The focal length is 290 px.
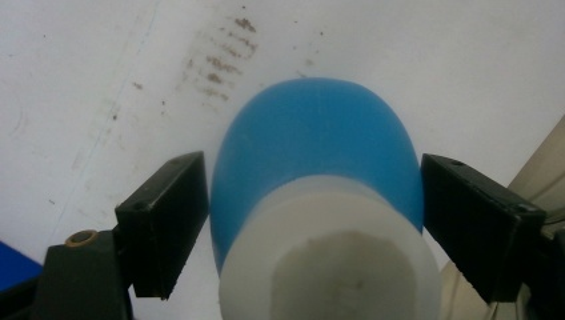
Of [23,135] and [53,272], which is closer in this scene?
[53,272]

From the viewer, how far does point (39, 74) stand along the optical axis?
224mm

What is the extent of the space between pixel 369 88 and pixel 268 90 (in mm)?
76

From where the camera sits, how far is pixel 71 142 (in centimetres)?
23.2

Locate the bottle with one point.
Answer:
[317, 166]

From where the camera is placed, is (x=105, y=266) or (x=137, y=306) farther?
(x=137, y=306)

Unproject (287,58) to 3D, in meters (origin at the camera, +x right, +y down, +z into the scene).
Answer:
(0.003, -0.076, 0.215)

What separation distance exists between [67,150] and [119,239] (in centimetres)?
21.4

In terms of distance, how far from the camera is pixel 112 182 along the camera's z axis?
0.24m

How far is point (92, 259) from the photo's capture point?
2.38 inches

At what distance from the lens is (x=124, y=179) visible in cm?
23.6

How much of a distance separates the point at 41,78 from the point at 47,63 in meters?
0.01

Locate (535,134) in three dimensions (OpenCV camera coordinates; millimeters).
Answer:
(193, -20, 219)

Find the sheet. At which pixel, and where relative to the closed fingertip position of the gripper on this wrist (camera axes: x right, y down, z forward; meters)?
[99,80], offset (-0.152, -0.069, 0.109)

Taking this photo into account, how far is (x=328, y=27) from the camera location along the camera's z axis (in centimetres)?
21.0

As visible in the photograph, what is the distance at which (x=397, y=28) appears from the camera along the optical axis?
209 millimetres

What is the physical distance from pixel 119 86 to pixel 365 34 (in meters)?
0.19

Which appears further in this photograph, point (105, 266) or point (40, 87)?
point (40, 87)

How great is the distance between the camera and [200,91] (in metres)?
0.22
